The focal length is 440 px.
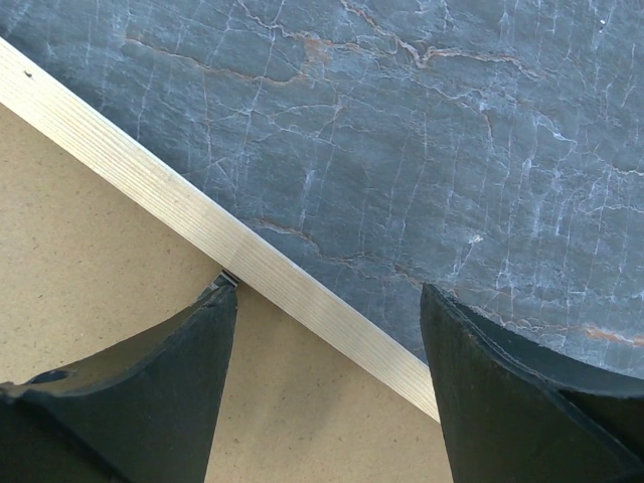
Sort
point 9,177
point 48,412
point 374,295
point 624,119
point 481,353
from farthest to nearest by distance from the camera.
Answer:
point 624,119 → point 374,295 → point 9,177 → point 481,353 → point 48,412

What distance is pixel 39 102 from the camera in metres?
0.127

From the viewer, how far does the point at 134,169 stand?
136 mm

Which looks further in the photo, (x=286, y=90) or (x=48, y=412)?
(x=286, y=90)

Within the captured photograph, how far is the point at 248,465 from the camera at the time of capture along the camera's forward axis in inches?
6.48

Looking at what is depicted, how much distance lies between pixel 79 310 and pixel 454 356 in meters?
0.119

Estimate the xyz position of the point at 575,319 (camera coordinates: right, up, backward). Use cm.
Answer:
(12.6, -3.9, -21.3)

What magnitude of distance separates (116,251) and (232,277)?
4.0cm

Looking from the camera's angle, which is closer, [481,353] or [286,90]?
[481,353]

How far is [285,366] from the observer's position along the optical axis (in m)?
0.166

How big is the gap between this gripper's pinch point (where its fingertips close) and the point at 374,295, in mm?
39

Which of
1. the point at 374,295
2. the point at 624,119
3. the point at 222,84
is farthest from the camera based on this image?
the point at 624,119

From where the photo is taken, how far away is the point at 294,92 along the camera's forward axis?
16.7 centimetres

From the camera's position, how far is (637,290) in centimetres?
22.3

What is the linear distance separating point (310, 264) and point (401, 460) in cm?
9.3

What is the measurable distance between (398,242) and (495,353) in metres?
0.100

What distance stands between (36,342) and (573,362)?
0.501ft

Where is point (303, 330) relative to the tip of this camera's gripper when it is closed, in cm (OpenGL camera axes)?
(-0.9, -1.7, -1.8)

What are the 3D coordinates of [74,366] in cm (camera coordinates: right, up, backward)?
(-4.6, -2.3, -8.1)

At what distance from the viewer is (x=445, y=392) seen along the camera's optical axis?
11.5 centimetres

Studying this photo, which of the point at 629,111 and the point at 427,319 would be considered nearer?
the point at 427,319

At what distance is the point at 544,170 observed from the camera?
202 millimetres

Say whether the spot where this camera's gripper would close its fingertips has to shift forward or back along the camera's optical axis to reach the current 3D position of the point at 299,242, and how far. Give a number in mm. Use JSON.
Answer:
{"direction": "forward", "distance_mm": 22}

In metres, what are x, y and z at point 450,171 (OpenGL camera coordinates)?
(0.056, 0.030, -0.188)

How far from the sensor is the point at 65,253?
142 millimetres

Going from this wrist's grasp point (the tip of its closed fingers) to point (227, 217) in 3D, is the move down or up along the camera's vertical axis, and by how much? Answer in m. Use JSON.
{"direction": "up", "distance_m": 0.026}

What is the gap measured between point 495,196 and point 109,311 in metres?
0.164
